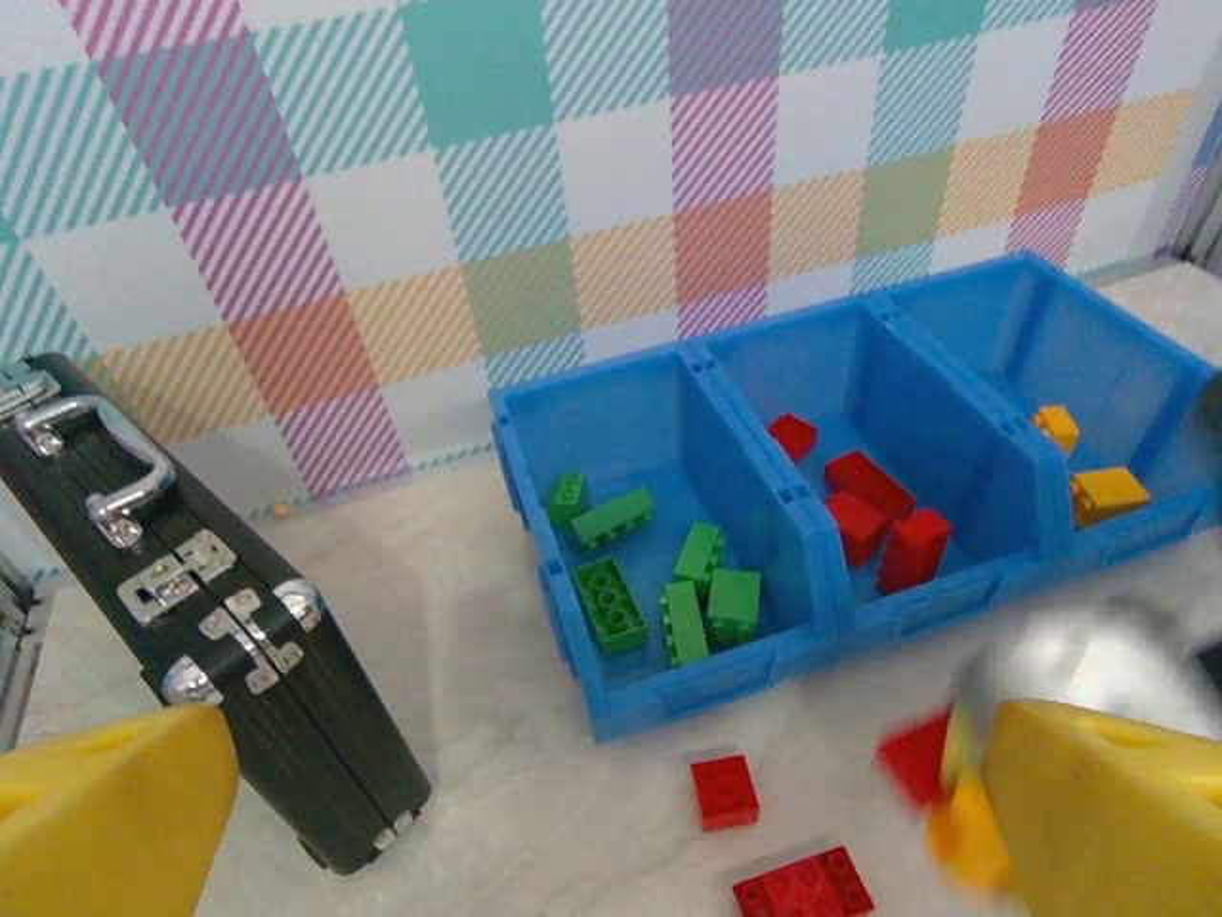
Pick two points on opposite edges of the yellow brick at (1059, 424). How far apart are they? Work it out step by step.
True size ≈ 3.6 cm
Endpoints: (1041, 408), (1077, 441)
Apparent size = √((1077 - 1041)² + (441 - 408)²) = 49 px
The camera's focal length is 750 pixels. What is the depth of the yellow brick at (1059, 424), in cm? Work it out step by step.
Depth = focal length · true size / apparent size = 750 · 3.6 / 49 = 55.1 cm
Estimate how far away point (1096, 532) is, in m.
0.470
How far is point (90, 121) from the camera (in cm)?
43.8
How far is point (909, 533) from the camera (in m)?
0.470
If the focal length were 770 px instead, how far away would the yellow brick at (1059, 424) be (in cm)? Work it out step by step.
Depth = focal length · true size / apparent size = 770 · 3.6 / 49 = 56.6 cm
